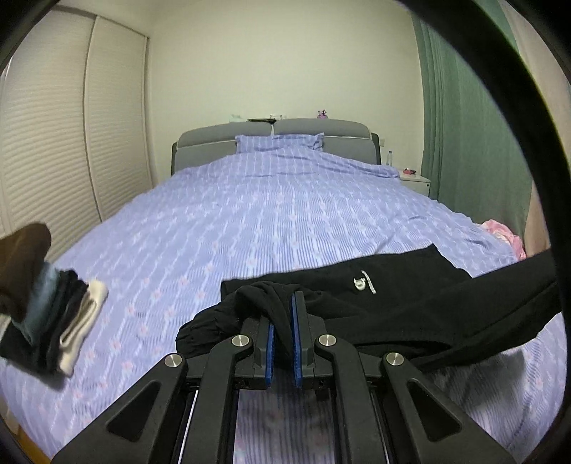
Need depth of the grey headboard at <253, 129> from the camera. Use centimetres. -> 160.0cm.
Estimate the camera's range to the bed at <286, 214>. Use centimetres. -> 65.6cm.
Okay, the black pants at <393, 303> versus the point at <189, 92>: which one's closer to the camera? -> The black pants at <393, 303>.
